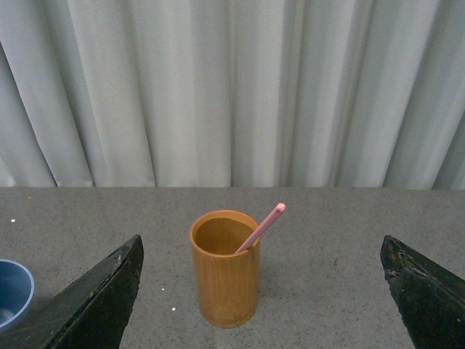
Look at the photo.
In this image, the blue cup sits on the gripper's left.
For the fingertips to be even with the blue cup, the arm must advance 16.7 cm.
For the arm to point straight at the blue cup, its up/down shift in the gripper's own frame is 21.9 cm down.
